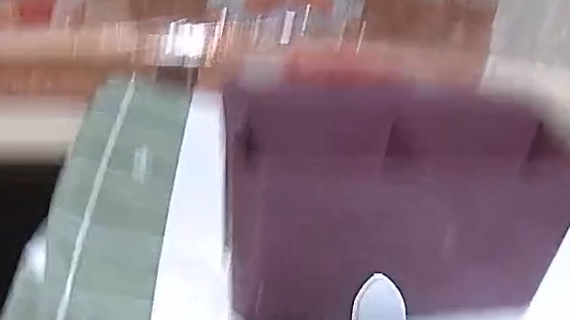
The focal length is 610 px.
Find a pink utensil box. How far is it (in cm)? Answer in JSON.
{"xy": [457, 195], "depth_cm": 28.2}
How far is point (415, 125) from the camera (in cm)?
33.7
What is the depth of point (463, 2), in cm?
45.4
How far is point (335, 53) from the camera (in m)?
0.466
